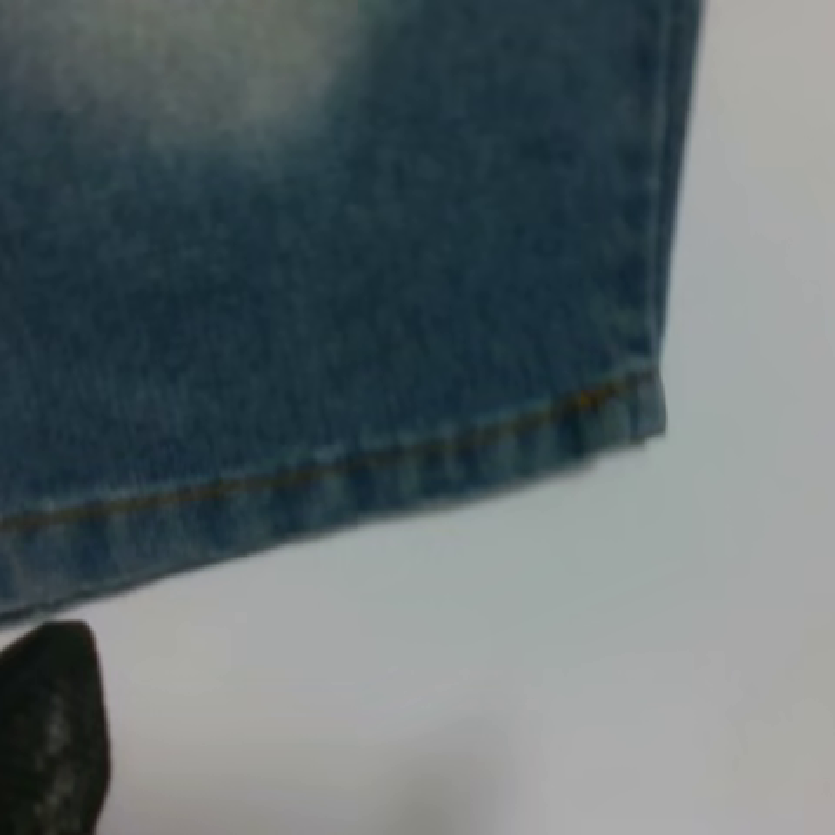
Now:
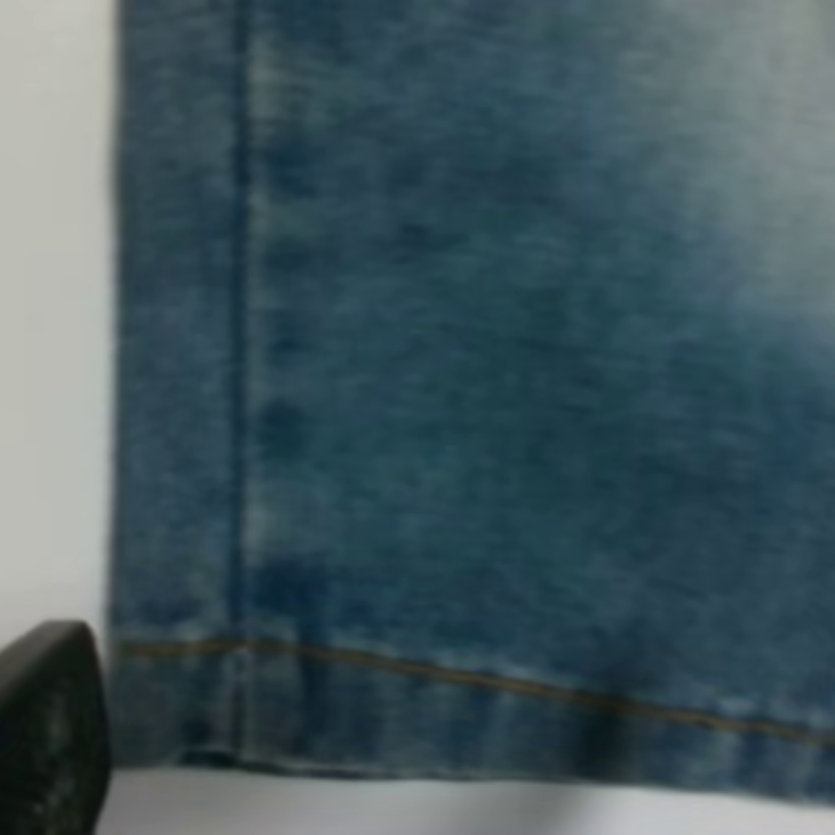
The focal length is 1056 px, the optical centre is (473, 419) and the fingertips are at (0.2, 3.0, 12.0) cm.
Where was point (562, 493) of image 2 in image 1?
[80, 346]
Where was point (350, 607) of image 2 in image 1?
out of view
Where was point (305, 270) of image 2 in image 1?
out of view
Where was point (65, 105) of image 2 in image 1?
out of view
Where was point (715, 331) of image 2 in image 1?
[145, 173]
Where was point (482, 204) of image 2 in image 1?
out of view
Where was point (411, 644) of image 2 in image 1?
[12, 504]
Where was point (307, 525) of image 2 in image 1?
out of view
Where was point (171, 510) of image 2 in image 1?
out of view
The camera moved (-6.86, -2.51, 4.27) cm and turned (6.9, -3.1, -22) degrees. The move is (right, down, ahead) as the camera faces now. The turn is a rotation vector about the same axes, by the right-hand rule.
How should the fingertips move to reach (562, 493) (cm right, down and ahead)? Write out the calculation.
Match in image 1: (80, 346)
Lens distortion: small
With the camera's turn undone = (80, 346) rotated by (-6.9, 3.1, 22) degrees = (176, 343)
Shift in x = 176 - 562 = -386 px
Pixels from centre = 176 - 473 = -297 px
Depth = (focal length * move right - pixels from centre * move ahead) / shift = (1056 * (-6.86) - (-297) * 4.27) / (-386) = (-7244.16 - (-1268.19)) / (-386) = -5975.97 / (-386) = 15.5 cm
Right of the camera = (x - centre x) * depth / focal length = (562 - 473) * 15.5 / 1056 = 1.3 cm
Down from the camera = (y - centre y) * depth / focal length = (493 - 419) * 15.5 / 1056 = 1.1 cm
From the fingertips = (right, down, depth) - fingertips = (1.3, 1.1, 15.5) - (0.2, 3.0, 12.0) = (1.1, -1.9, 3.5) cm
Between the fingers? no
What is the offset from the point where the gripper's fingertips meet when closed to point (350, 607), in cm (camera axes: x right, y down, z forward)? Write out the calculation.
Match in image 1: out of view, so can't triangulate
Depth by eye ≈ 15.0 cm
Right of the camera = (x - centre x) * depth / focal length = (350 - 473) * 15.0 / 1056 = -1.7 cm
Down from the camera = (y - centre y) * depth / focal length = (607 - 419) * 15.0 / 1056 = 2.7 cm
From the fingertips = (right, down, depth) - fingertips = (-1.7, 2.7, 15.0) - (0.2, 3.0, 12.0) = (-1.9, -0.3, 3.0) cm
Between the fingers? no
